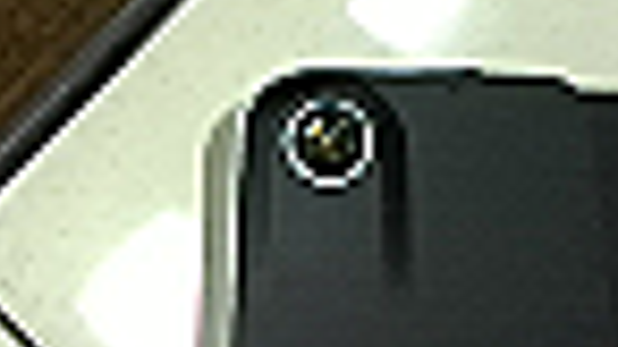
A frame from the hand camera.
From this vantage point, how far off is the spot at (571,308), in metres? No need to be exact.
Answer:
0.42 metres
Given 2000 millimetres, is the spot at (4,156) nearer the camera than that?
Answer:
Yes
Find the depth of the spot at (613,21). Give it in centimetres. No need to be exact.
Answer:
82 centimetres
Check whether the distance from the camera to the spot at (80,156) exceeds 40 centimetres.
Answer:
Yes
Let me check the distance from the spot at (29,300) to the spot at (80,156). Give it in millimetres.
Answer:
135 millimetres
